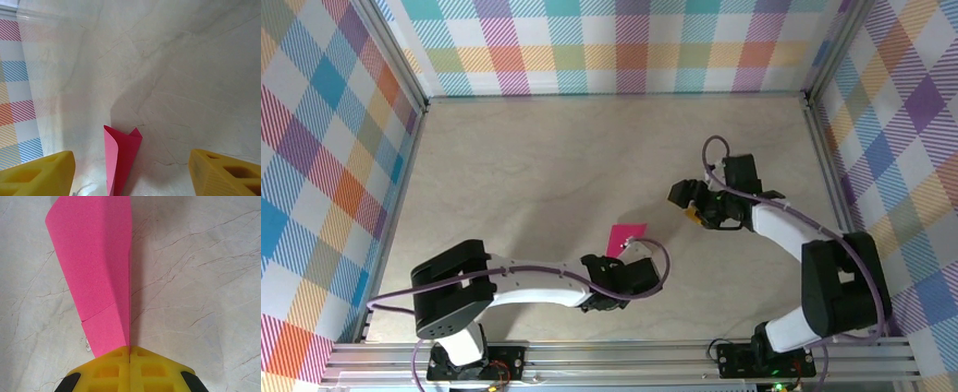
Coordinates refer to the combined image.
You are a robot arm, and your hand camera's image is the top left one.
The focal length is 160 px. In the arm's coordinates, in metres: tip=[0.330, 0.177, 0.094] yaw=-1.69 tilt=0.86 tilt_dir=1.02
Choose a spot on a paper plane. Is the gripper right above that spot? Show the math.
Paper plane: pixel (120, 157)
Going straight down, the gripper lands at: (196, 126)
Gap right in the image ~ -0.092 m
Gap up in the image ~ -0.058 m
Image right, in the arm's axes = (cos(yaw), sin(yaw)) = (cos(-1.69), sin(-1.69)) = (-0.119, -0.993)
Image up, in the arm's axes = (-sin(yaw), cos(yaw)) = (0.993, -0.119)
Move = gap right * image right + gap up * image up = -0.092 * (-0.119, -0.993) + (-0.058) * (0.993, -0.119) = (-0.047, 0.098) m
Target = tip + move = (0.330, 0.177) + (-0.047, 0.098) = (0.283, 0.275) m
Length of the move = sqrt((-0.047)**2 + 0.098**2) = 0.109 m
Lined up (within 0.02 m)? 0.109 >= 0.02, so no
